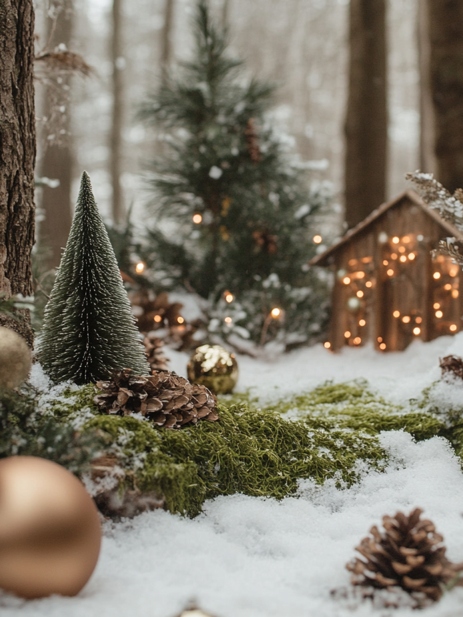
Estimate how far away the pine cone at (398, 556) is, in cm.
146.1
